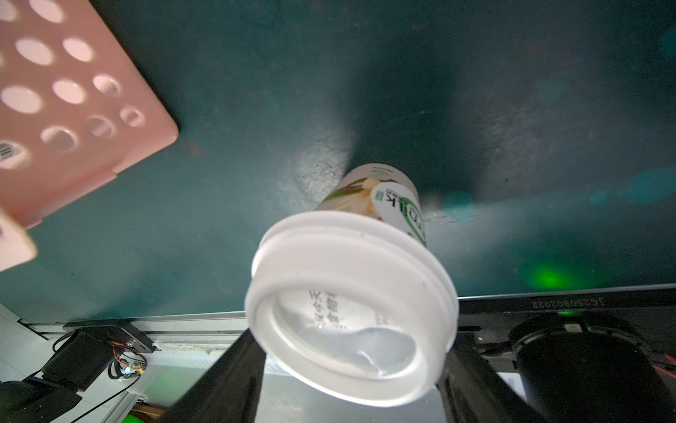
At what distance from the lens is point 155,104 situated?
4.90 inches

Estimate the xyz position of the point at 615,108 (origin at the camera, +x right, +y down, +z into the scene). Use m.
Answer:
(0.101, -0.034, 0.088)

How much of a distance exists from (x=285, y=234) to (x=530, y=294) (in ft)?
0.504

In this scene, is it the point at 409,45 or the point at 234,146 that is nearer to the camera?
the point at 409,45

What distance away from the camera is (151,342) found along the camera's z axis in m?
0.356

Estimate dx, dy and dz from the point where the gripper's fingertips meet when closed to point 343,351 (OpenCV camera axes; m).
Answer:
(-0.001, -0.006, -0.016)

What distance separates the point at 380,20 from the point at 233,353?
124 mm

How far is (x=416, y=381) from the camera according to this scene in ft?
0.235

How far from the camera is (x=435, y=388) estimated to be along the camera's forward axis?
8.70 inches

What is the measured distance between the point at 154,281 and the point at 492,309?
31.6 centimetres

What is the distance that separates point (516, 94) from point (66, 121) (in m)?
0.174

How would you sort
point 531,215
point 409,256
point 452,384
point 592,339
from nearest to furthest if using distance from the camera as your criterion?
point 409,256
point 452,384
point 531,215
point 592,339

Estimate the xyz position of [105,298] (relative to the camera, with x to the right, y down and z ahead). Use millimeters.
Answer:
(-317, 113, 313)

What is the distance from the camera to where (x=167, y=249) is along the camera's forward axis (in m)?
0.215

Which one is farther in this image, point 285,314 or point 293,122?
point 293,122

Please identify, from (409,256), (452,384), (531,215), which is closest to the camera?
(409,256)

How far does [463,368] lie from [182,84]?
172mm

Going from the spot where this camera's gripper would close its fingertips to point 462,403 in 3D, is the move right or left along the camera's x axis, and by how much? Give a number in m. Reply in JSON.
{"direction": "right", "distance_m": 0.039}

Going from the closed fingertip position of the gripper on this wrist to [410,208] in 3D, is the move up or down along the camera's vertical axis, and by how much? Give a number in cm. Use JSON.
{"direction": "up", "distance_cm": 5.0}

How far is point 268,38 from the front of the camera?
4.11 inches

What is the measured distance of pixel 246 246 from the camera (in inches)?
7.23

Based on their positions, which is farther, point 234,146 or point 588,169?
point 234,146

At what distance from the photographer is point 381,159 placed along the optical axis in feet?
0.395

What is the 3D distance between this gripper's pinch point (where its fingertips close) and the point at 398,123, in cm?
9.1

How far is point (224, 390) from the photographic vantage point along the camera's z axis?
0.070 metres

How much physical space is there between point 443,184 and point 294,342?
9.4 centimetres

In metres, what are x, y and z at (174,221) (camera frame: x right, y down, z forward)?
(-0.138, 0.011, 0.191)
